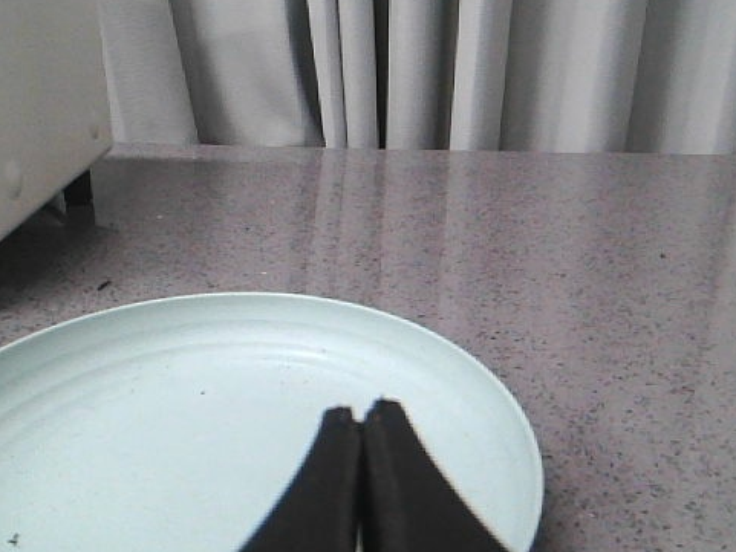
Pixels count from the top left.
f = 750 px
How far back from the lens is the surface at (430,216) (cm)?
50.0 cm
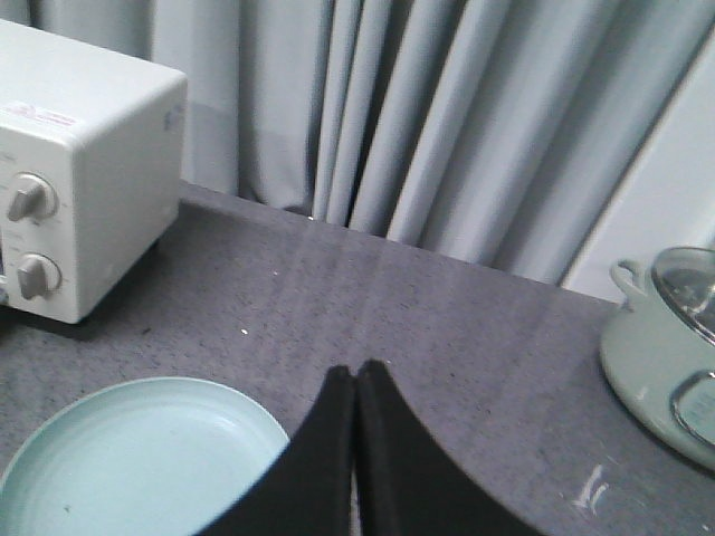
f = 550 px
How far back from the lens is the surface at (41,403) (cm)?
43.9 cm
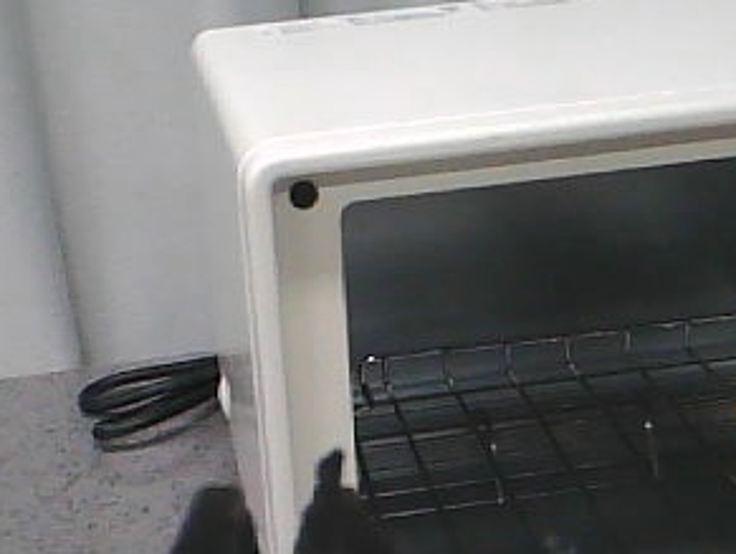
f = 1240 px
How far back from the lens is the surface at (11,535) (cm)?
53.0 cm
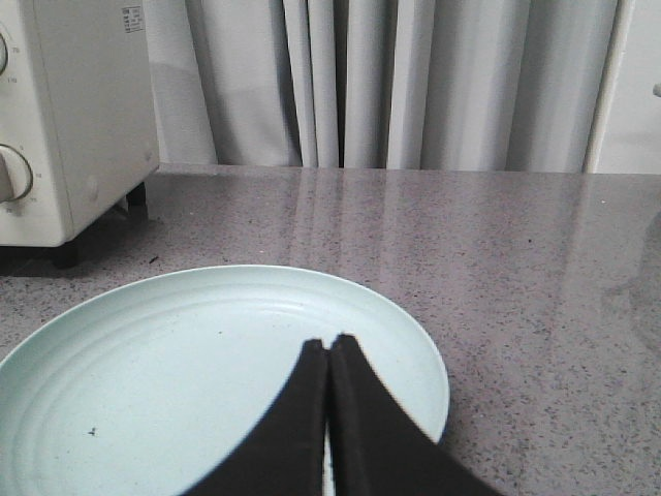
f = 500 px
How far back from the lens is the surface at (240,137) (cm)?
69.1 cm
